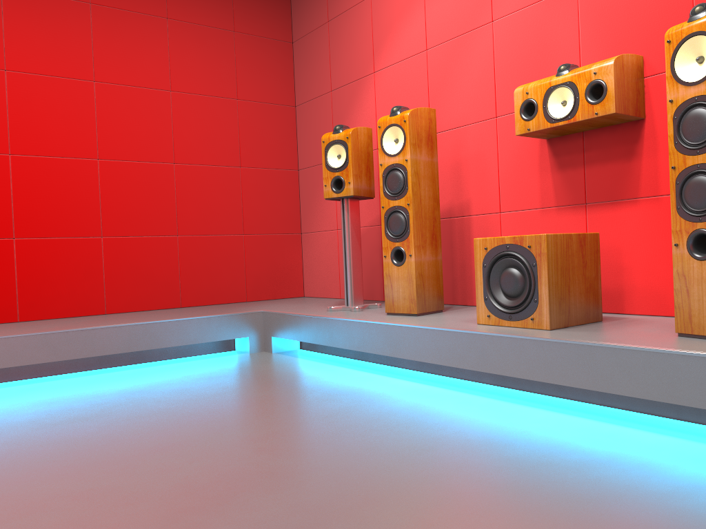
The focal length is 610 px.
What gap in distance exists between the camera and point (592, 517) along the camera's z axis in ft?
4.12

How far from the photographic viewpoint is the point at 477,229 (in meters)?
3.34

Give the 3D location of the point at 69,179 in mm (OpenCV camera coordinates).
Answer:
(-1775, -533, 3825)

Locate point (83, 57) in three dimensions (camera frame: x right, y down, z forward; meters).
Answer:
(-1.71, -1.32, 3.88)

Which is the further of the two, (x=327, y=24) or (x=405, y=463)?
(x=327, y=24)

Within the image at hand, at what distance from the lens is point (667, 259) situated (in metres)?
2.52

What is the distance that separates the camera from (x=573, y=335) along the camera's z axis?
6.99 feet

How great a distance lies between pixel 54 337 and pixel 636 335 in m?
2.63

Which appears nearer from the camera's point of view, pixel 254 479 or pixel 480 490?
pixel 480 490

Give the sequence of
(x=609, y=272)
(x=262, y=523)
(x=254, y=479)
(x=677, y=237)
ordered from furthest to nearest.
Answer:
(x=609, y=272)
(x=677, y=237)
(x=254, y=479)
(x=262, y=523)

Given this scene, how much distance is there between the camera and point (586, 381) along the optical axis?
1954 mm

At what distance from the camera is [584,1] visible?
2766 mm

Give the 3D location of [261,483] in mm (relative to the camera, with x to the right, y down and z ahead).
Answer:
(-228, 549, 1528)

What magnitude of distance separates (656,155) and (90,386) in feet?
8.90

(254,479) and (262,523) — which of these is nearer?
(262,523)

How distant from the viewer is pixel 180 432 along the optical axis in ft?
6.63

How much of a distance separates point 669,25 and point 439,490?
2113 millimetres

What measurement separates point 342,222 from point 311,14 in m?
1.97

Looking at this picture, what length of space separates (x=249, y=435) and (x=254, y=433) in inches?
1.0

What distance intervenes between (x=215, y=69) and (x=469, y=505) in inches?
151

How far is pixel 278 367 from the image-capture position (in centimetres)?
316

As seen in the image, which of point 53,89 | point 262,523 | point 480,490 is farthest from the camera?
point 53,89

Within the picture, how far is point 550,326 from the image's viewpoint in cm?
227
